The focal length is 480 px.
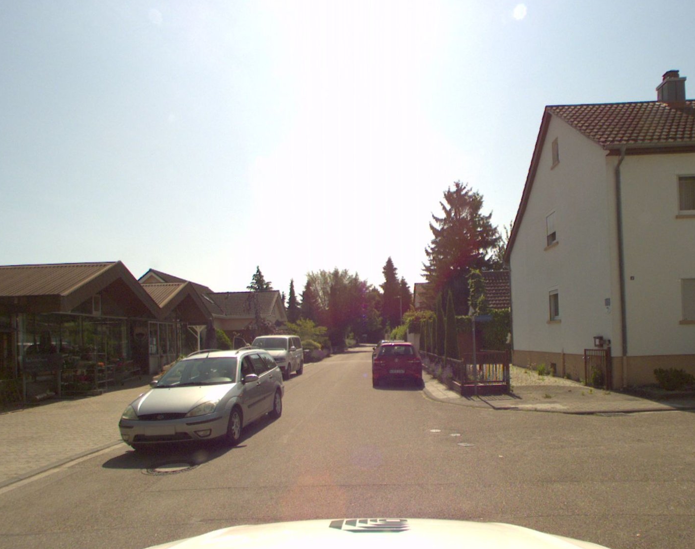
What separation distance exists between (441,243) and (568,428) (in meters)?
47.3

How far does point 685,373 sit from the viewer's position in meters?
11.1

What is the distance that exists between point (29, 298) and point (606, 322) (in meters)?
17.0

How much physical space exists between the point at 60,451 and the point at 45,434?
2.14 metres

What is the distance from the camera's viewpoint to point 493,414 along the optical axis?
372 inches

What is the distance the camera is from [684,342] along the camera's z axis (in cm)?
1243

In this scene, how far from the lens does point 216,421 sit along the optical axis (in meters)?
7.17

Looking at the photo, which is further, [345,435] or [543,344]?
[543,344]

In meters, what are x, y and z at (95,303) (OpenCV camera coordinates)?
(-10.58, 1.31, 20.61)

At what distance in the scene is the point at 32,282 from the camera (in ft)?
55.0

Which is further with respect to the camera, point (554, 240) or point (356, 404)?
point (554, 240)

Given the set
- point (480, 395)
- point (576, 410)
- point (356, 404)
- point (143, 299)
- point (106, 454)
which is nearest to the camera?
point (106, 454)

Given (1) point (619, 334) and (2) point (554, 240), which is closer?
(1) point (619, 334)

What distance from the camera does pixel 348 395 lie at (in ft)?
43.5

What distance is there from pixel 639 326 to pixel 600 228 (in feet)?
9.39

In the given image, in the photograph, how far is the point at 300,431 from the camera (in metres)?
8.14

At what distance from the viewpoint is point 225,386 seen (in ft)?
26.1

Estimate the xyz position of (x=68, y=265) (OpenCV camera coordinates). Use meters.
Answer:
(-10.34, -0.26, 18.41)

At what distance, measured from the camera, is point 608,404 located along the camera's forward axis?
10.1 meters

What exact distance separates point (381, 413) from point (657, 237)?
9055mm

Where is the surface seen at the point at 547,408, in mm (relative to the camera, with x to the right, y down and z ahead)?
(4395, 2890, 10038)

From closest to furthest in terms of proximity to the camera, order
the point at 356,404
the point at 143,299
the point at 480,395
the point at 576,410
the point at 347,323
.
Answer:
the point at 576,410 → the point at 356,404 → the point at 480,395 → the point at 143,299 → the point at 347,323

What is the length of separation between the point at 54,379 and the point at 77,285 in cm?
345
